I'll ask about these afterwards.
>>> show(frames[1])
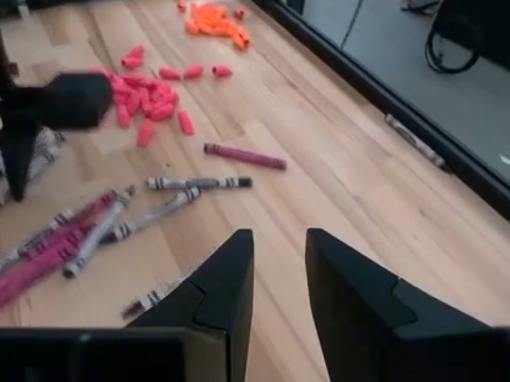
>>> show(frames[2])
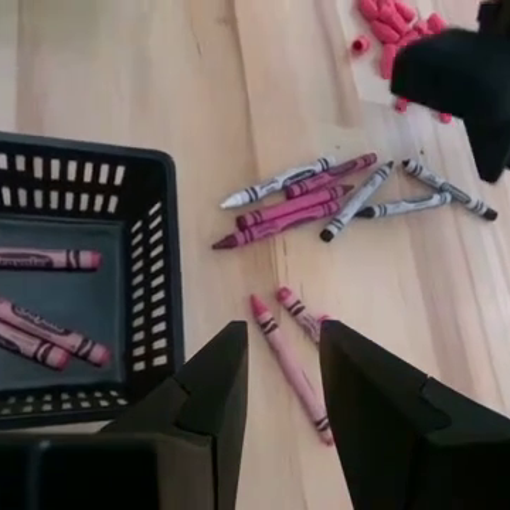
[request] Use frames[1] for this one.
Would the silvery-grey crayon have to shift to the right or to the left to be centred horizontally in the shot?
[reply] Right
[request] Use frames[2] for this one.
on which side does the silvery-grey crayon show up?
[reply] Right
